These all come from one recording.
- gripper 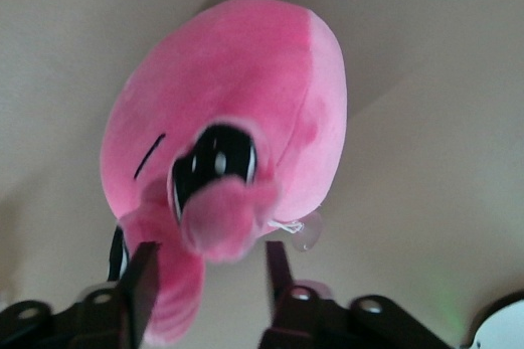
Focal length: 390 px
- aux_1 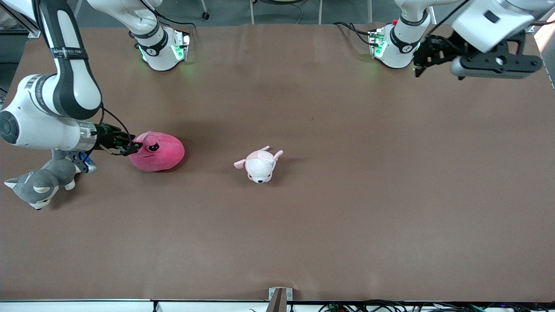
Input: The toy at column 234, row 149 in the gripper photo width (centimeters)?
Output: 15.9
